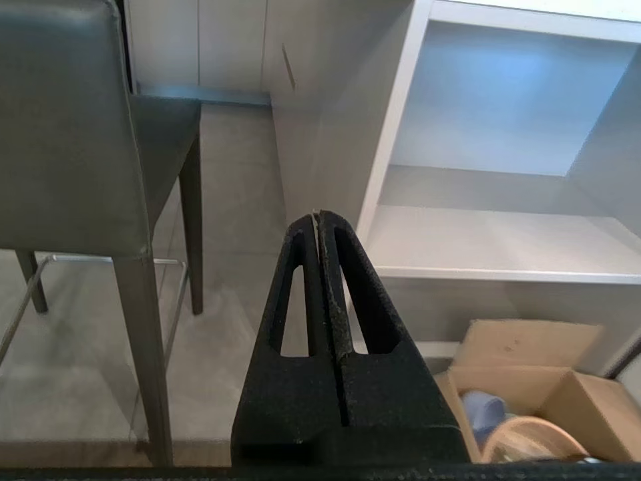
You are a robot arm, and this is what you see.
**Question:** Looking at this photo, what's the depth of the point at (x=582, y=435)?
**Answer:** About 83.6 centimeters.

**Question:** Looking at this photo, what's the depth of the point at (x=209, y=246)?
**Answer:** About 134.9 centimeters.

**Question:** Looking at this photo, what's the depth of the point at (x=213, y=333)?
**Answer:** About 108.5 centimeters.

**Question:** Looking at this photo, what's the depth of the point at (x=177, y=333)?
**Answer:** About 106.7 centimeters.

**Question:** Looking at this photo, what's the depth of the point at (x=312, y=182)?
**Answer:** About 95.5 centimeters.

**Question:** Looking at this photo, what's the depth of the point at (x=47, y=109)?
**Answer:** About 37.1 centimeters.

